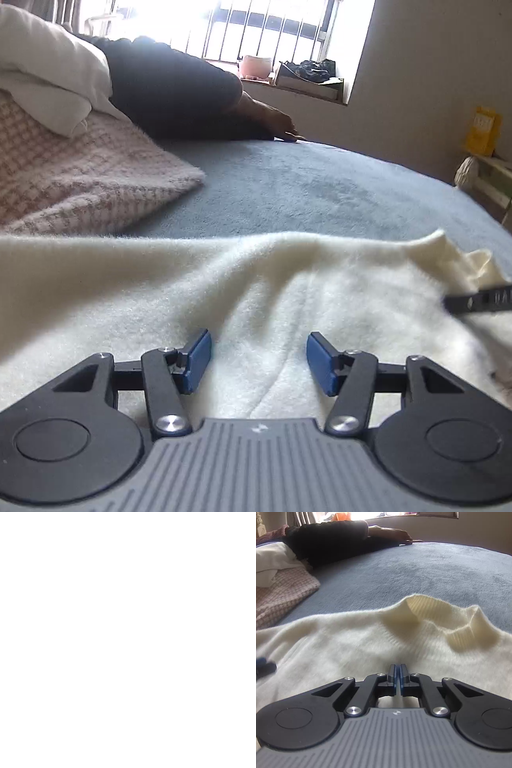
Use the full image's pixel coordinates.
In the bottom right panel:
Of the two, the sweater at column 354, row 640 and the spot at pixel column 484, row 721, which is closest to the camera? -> The spot at pixel column 484, row 721
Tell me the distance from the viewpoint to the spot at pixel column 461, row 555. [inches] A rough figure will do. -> About 16 in
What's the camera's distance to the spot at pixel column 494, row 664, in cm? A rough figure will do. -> About 13 cm
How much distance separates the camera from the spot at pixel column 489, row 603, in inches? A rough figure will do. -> About 9 in
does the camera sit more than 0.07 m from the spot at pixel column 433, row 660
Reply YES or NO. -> YES
